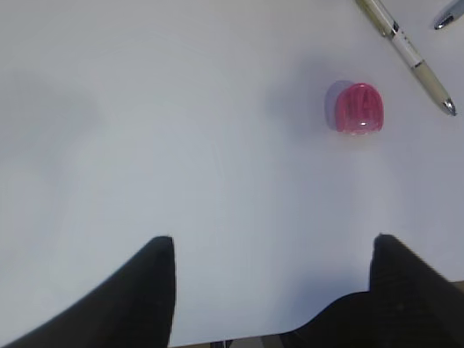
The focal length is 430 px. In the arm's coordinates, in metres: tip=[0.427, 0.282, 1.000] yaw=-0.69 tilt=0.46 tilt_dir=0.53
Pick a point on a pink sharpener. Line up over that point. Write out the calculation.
Pink sharpener: at (359, 113)
Going straight down, the gripper lands at: (222, 210)
Error right in the image ~ 0.109 m
Error up in the image ~ 0.078 m
Image right, in the arm's axes = (cos(yaw), sin(yaw)) = (cos(-0.69), sin(-0.69)) = (0.771, -0.637)
Image up, in the arm's axes = (-sin(yaw), cos(yaw)) = (0.637, 0.771)
Move = error right * image right + error up * image up = 0.109 * (0.771, -0.637) + 0.078 * (0.637, 0.771) = (0.134, -0.009) m
Target = tip + move = (0.427, 0.282) + (0.134, -0.009) = (0.561, 0.273) m
Length of the move = sqrt(0.134**2 + (-0.009)**2) = 0.134 m
Lined up before moving (within 0.02 m)? 0.134 >= 0.02, so no
